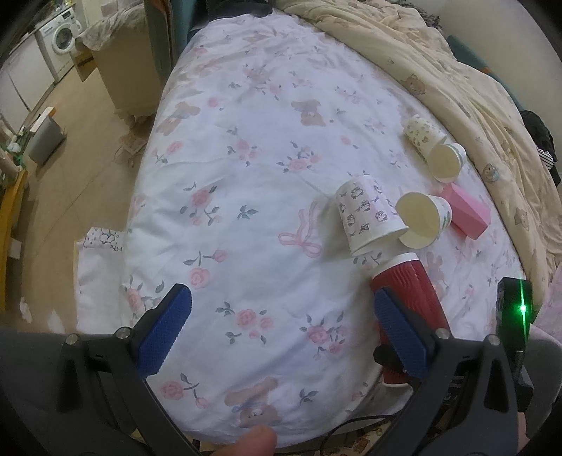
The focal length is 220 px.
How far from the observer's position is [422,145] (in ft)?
1.026

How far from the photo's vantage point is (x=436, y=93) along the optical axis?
352mm

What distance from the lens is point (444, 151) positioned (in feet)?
0.918

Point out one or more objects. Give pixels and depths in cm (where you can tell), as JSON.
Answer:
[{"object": "flowered bed sheet", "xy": [246, 175], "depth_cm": 24.3}, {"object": "beige quilt", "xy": [456, 70]}, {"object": "bin", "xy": [45, 135]}, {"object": "patterned white cup", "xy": [368, 219], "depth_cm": 19.6}, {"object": "pink cup", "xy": [465, 210], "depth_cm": 25.8}]

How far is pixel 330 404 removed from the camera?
0.524 feet

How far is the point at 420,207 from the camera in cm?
22.1

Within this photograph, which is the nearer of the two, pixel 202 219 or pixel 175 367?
pixel 175 367

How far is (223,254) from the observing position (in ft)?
0.666

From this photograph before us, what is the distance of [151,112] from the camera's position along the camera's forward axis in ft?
2.296

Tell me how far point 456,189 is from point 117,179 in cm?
105.1

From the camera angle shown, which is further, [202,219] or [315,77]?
[315,77]

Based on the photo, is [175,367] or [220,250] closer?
[175,367]

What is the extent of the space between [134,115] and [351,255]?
1.016 meters

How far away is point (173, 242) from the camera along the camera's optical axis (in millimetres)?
190

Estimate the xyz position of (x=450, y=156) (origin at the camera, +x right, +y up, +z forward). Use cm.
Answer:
(28.8, 11.7, 27.5)

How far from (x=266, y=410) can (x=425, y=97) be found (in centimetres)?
65.3

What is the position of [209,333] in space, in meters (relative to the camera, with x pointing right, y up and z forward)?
(-0.067, -0.099, 0.172)

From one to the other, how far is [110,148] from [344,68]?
3.234 ft
